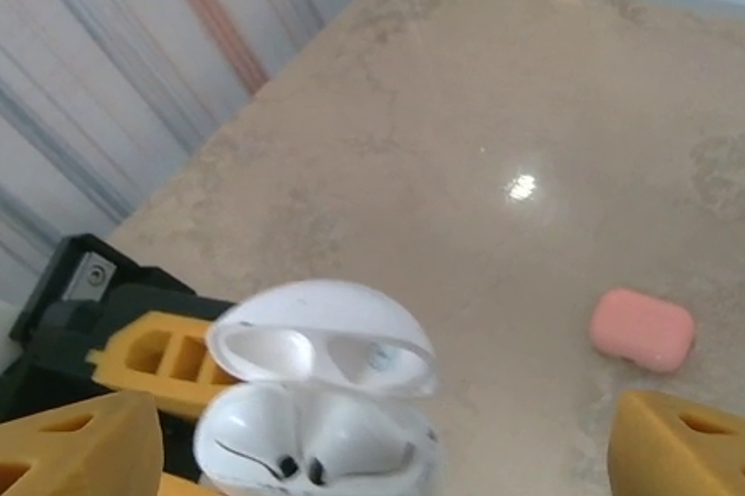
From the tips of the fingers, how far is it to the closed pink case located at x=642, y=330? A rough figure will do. 36cm.
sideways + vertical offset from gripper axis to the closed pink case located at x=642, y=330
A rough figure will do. Right: 16cm, then down: 20cm.
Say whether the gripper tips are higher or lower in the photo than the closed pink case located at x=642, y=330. Lower.
